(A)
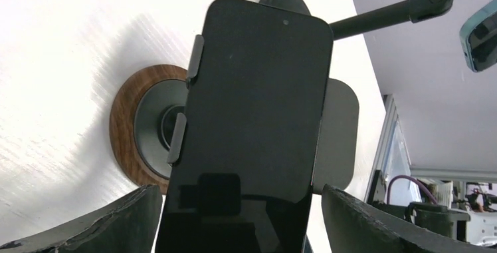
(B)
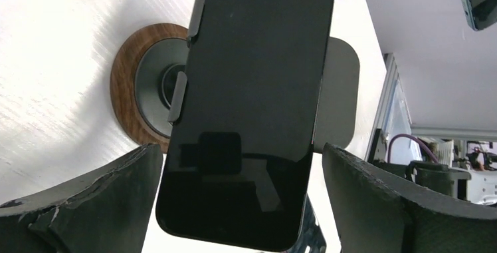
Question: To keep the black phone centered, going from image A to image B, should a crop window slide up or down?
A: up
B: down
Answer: A

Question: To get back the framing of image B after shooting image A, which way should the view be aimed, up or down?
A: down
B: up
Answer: A

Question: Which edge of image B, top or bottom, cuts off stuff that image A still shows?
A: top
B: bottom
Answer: A

